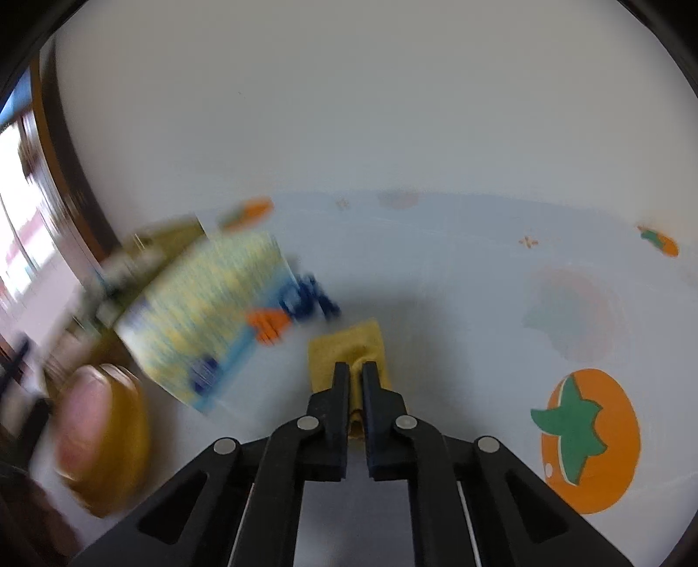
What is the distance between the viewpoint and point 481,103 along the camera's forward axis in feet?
0.593

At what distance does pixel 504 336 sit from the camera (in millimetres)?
154

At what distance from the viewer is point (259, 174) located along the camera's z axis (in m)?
0.332

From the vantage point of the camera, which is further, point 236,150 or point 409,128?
point 236,150

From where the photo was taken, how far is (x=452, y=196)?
279 millimetres

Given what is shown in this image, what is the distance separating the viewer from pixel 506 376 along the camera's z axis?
0.136m

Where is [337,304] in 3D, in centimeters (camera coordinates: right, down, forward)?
(-1.1, 0.3, 21.0)

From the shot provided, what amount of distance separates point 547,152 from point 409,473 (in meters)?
0.299

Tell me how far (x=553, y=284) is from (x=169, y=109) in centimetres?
51.7

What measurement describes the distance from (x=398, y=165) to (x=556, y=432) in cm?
28.8

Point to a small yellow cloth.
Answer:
(345, 349)

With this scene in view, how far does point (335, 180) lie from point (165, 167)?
0.325 meters

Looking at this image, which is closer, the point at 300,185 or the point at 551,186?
the point at 551,186

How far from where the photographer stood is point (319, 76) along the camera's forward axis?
204mm

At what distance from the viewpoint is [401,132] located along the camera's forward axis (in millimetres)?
238

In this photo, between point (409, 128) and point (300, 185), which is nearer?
point (409, 128)

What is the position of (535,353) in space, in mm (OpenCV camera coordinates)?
(116, 34, 138)

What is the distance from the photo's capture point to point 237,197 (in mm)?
375

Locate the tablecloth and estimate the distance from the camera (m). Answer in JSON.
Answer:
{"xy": [458, 271], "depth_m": 0.205}
